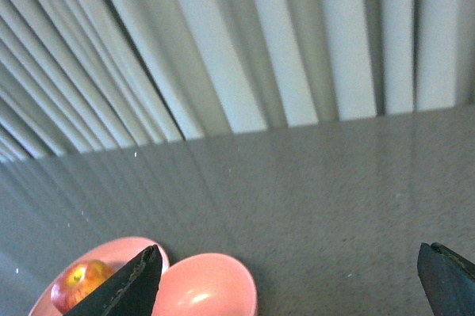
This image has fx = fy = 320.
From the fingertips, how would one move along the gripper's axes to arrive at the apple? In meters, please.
Left 0.22 m, then down 0.22 m, then forward 0.20 m
